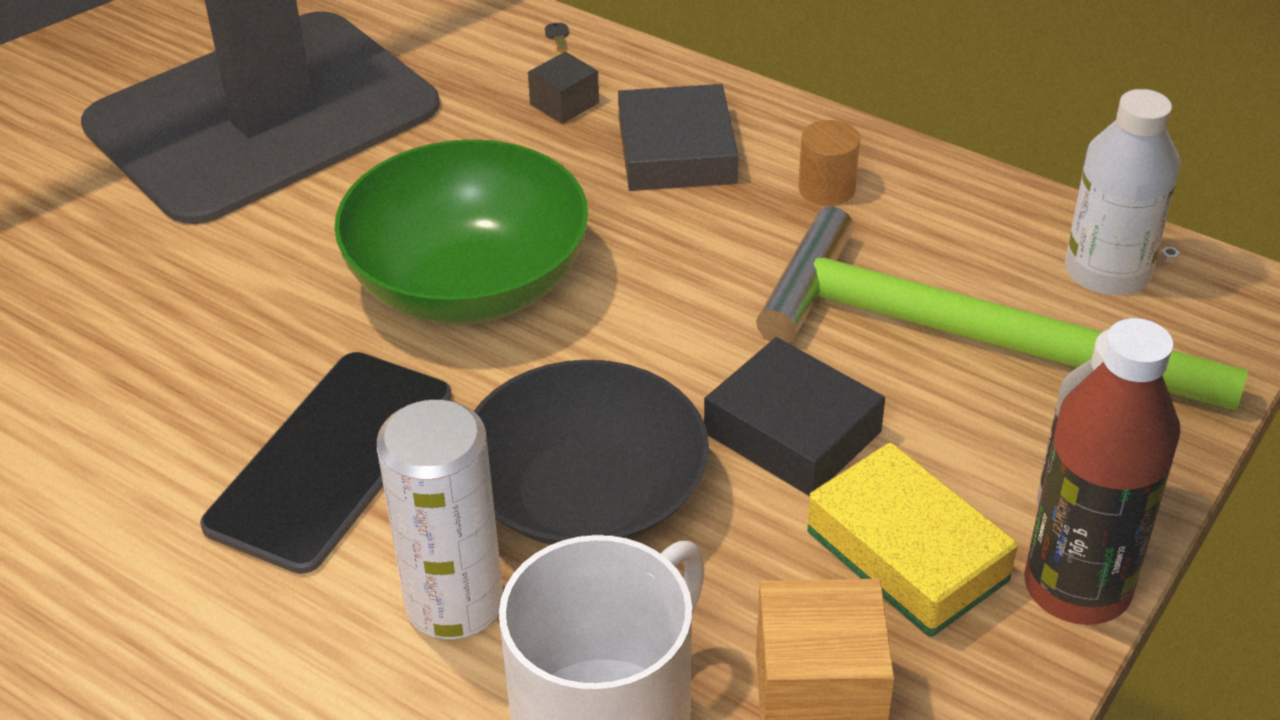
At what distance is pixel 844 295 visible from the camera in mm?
1090

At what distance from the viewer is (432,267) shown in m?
1.132

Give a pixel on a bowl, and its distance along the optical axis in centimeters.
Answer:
(462, 229), 115.7 centimeters

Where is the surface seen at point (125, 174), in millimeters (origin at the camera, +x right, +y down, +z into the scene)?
(-359, -129, 1211)

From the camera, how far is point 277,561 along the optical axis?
952 mm

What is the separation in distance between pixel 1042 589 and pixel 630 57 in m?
0.568

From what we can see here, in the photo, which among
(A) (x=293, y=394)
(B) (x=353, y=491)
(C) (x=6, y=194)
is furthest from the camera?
(C) (x=6, y=194)

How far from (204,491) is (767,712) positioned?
361 mm

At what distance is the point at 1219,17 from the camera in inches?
117.67

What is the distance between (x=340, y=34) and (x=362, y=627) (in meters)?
0.560

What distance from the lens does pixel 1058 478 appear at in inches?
34.19

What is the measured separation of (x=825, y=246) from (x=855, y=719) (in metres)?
0.360

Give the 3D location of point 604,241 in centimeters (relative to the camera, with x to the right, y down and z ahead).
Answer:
(-2.4, -7.9, 115.4)

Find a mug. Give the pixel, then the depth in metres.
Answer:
[601, 631], 0.887 metres

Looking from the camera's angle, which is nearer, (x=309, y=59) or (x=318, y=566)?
(x=318, y=566)

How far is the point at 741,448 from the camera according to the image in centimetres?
100.7

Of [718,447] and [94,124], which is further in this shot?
[94,124]

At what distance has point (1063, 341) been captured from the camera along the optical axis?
1047mm

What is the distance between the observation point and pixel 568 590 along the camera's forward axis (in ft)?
2.821
